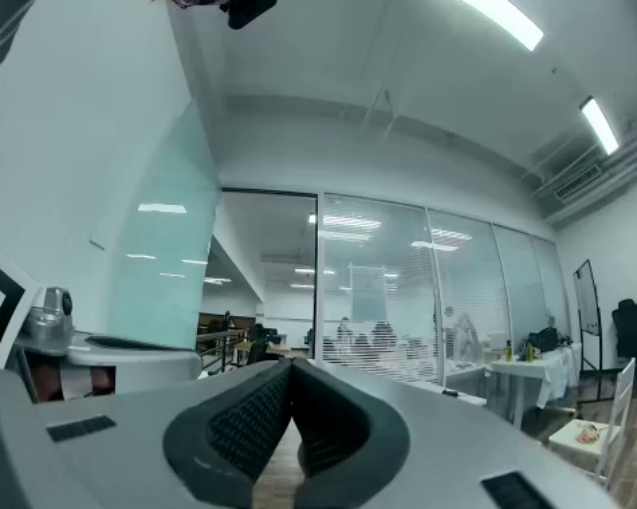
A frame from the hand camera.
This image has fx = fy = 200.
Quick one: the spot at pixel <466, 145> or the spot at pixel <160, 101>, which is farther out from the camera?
That's the spot at pixel <466, 145>.
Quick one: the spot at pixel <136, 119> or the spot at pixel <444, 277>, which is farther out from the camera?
That's the spot at pixel <444, 277>.
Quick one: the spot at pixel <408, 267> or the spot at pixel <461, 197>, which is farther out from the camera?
That's the spot at pixel <461, 197>.
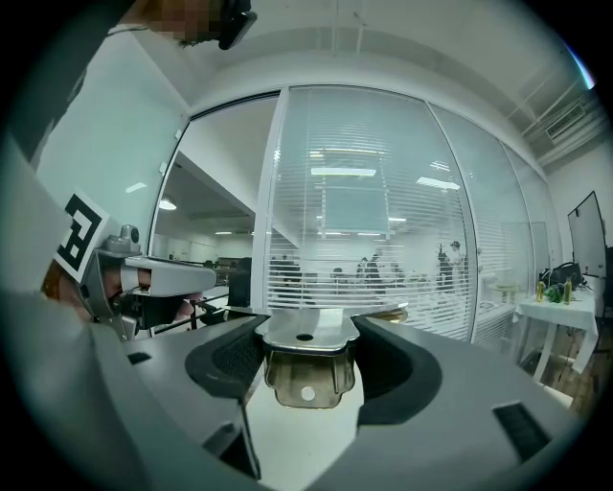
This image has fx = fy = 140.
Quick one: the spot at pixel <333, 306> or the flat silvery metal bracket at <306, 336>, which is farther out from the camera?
That's the spot at pixel <333, 306>.
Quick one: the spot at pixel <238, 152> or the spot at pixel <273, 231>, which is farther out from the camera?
That's the spot at pixel <238, 152>.
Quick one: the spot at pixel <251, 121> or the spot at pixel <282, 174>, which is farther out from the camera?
That's the spot at pixel <251, 121>.
